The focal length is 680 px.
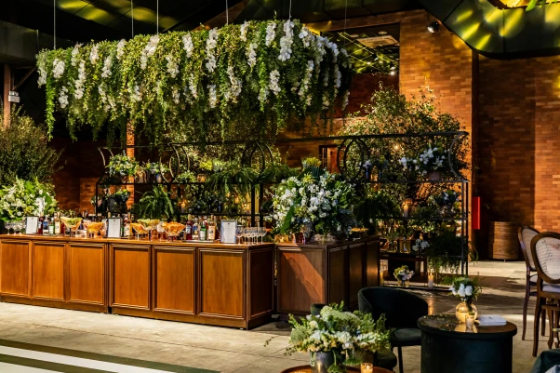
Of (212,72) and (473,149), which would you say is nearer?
(212,72)

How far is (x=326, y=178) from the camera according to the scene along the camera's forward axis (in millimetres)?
7257

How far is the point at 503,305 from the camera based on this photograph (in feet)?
28.6

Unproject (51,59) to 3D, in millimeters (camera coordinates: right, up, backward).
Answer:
(-2882, 1597, -8533)

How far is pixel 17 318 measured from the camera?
7612 mm

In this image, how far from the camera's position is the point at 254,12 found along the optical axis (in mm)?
13933

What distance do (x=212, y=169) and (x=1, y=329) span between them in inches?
148

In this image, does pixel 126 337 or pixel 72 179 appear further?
pixel 72 179

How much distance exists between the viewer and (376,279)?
872 centimetres

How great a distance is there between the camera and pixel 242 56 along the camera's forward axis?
745 cm

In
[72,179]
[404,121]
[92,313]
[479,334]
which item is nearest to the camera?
[479,334]

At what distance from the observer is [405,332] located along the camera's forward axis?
4907mm

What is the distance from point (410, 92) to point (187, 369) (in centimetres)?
1069

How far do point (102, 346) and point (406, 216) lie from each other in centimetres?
442

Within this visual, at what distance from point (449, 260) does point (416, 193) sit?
1.54 metres

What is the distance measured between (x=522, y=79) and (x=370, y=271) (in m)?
8.33

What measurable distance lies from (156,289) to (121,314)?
0.62 meters

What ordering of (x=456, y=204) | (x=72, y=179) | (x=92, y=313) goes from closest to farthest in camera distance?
1. (x=92, y=313)
2. (x=456, y=204)
3. (x=72, y=179)

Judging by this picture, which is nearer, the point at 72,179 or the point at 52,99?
the point at 52,99

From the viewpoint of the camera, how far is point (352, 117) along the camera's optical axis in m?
13.6

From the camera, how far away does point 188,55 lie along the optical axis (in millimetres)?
7664

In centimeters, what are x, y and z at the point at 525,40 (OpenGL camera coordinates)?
(418, 249, -1190)

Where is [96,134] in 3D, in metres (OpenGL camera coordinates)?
(-2.40, 0.68, -8.83)
